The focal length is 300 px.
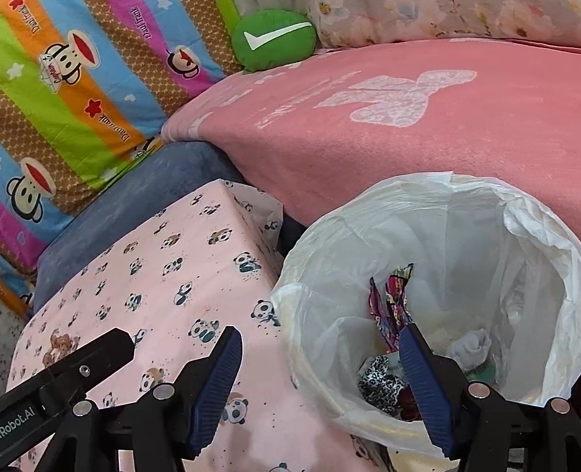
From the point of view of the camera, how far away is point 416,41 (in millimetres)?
743

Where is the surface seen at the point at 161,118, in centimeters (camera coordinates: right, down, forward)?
(-50.7, -45.8, 103.4)

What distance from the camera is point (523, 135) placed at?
0.247 metres

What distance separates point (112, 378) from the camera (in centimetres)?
26.9

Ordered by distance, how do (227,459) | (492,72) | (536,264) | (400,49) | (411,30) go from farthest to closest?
(411,30), (400,49), (492,72), (536,264), (227,459)

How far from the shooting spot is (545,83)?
1.010ft

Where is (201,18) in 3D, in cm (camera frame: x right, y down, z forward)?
(-38.5, -88.7, 95.2)

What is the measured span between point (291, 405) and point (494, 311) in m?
0.260

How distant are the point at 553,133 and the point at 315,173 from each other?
35.1 cm

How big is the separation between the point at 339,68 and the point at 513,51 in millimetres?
454

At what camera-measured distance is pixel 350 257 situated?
0.312 meters

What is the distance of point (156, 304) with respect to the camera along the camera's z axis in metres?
0.332

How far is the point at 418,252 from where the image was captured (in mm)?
333

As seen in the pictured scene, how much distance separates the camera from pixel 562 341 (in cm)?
11.5

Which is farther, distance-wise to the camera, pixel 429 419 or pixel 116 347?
pixel 116 347

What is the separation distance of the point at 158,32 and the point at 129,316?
1.056 m

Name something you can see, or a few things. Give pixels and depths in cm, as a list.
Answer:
- bright wrapper [389, 300]: 34.8 cm
- pale blue sock [474, 343]: 29.7 cm
- leopard-print scrunchie [379, 385]: 30.7 cm
- white-lined trash bin [556, 241]: 16.5 cm

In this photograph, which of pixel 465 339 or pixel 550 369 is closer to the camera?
pixel 550 369
